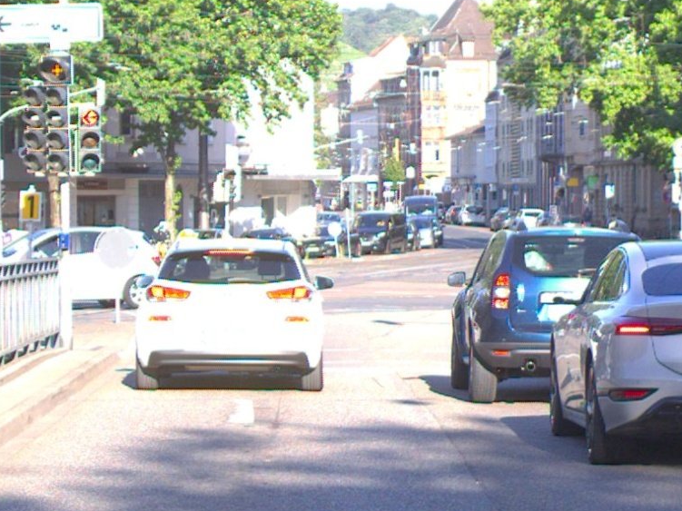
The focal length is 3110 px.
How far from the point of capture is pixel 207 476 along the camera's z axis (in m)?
19.1

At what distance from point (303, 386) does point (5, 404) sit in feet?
21.0

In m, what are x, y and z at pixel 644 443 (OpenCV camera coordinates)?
(1.98, 1.22, 20.35)

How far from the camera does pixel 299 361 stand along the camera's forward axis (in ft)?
95.4

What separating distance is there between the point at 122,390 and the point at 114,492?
1142cm

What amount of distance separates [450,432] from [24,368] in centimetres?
628

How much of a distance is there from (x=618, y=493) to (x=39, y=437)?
563 cm

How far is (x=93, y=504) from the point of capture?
1723 centimetres

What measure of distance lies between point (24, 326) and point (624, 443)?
953 centimetres

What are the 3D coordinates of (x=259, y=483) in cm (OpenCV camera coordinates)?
(-49, 136, 1869)

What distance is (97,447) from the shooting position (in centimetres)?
2164

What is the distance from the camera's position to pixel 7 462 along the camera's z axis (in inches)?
787

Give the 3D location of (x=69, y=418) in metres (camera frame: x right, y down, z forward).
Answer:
(-2.17, 1.30, 24.92)

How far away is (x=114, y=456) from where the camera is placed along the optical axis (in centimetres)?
2066

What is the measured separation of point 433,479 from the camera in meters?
19.2

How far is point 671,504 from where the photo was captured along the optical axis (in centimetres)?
1777

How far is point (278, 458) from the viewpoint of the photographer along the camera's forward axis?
67.7 feet

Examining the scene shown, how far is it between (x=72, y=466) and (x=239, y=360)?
30.5 feet
